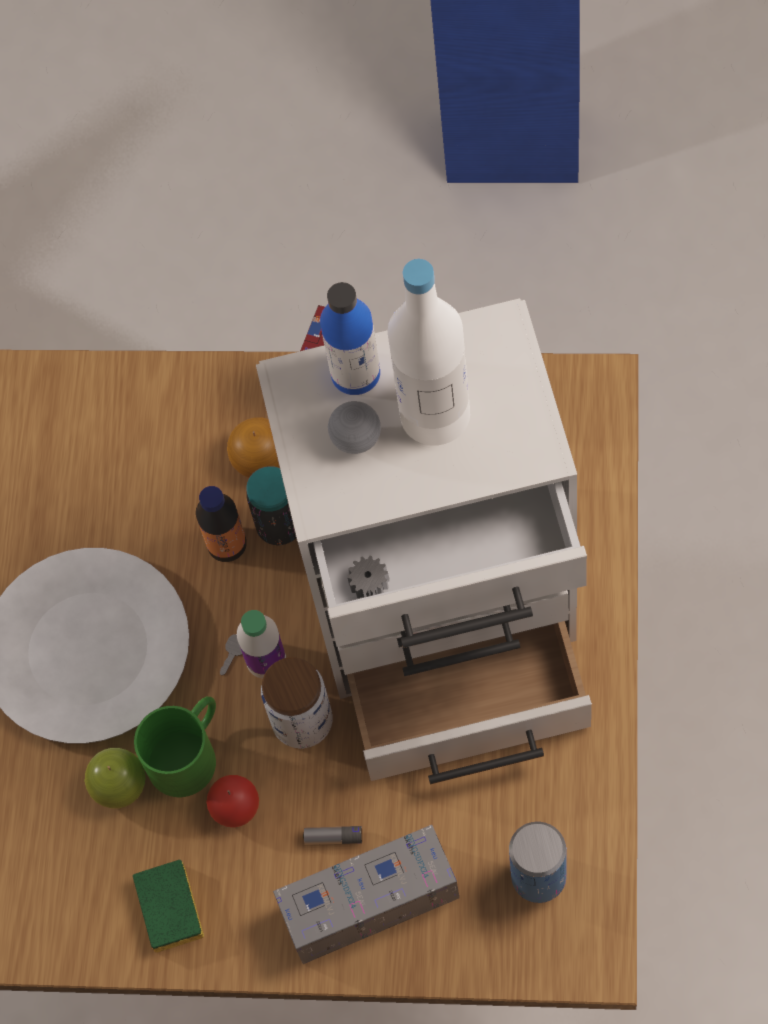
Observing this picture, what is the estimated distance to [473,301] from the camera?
3.991 m

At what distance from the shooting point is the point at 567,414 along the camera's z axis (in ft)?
9.926

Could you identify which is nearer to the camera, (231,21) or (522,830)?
(522,830)

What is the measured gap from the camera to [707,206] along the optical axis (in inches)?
158.87

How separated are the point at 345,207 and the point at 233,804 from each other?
1.590m

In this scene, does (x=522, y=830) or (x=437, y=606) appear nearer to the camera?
(x=437, y=606)

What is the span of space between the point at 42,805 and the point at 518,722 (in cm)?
60.1

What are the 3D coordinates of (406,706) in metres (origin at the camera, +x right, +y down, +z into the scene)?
(0.028, 0.241, 2.861)

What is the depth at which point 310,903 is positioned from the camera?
2700 mm

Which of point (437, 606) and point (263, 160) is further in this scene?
point (263, 160)

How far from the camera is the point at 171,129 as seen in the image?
13.735 feet

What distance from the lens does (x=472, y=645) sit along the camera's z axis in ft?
9.476

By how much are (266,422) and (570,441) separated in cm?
39.6

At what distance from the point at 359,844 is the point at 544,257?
4.956 feet

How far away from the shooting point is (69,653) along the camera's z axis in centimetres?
293.3

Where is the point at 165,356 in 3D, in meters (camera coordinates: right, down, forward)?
(-0.294, -0.209, 3.107)

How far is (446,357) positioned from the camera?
2.313m
